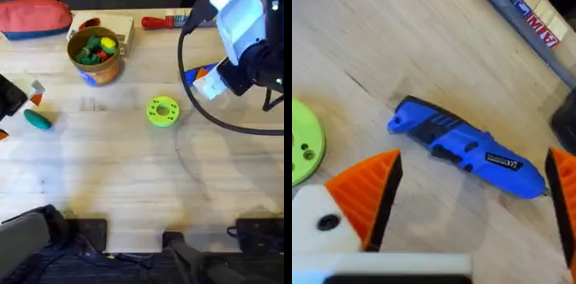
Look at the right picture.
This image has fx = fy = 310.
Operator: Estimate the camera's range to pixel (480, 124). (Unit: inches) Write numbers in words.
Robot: Fifteen inches.
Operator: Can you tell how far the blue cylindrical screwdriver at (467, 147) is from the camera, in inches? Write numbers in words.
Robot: Thirteen inches.
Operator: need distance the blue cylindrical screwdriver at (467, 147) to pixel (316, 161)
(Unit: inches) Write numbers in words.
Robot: Six inches.
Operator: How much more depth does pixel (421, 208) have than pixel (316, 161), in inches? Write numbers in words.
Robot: Two inches.
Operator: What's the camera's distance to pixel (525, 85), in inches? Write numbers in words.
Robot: Seventeen inches.
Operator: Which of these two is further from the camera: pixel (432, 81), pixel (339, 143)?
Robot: Pixel (432, 81).
